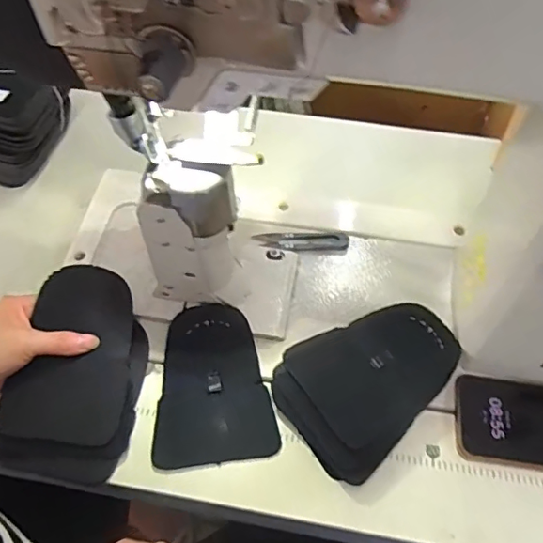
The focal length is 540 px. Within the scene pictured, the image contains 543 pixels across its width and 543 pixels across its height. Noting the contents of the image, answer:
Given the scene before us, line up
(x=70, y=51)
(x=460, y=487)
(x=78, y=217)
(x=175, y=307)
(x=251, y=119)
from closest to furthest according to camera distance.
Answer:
(x=70, y=51)
(x=251, y=119)
(x=460, y=487)
(x=175, y=307)
(x=78, y=217)

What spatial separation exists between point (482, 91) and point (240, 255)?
1.095 ft

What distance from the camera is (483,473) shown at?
444 mm

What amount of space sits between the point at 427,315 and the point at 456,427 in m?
0.103

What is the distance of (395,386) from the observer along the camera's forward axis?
45.6 cm

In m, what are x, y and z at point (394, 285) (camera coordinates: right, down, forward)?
(0.127, 0.014, 0.558)

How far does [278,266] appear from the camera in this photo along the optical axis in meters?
0.555

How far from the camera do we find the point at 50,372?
461mm

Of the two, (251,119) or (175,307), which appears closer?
(251,119)

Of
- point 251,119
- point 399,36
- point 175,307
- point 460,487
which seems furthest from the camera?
point 175,307

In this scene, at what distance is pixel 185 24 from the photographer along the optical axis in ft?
0.825

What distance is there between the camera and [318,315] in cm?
53.2

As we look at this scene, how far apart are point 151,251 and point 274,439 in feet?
0.631

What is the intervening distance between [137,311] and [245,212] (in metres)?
0.164

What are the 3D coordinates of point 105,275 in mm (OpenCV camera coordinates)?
(-149, 4, 487)

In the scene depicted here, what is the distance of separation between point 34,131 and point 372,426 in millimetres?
490

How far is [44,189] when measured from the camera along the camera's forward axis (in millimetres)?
643

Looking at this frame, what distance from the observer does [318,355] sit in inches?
18.93

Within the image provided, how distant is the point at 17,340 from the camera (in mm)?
441

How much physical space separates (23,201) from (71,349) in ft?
0.851

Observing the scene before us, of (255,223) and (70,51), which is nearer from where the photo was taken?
(70,51)

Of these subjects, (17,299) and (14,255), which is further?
(14,255)

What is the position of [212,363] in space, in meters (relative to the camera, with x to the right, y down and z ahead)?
(-0.054, 0.084, 0.496)
